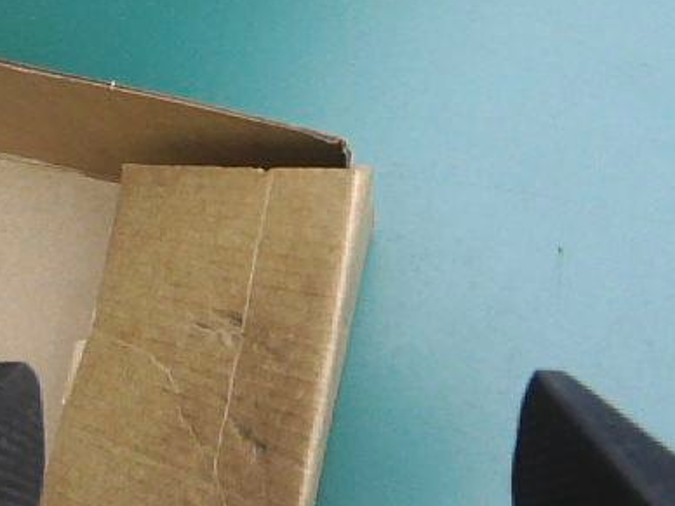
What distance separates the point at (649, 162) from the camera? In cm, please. 33.1 cm
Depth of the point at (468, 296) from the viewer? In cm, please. 32.4 cm
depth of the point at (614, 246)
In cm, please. 32.6 cm
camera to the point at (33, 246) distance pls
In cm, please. 32.9 cm
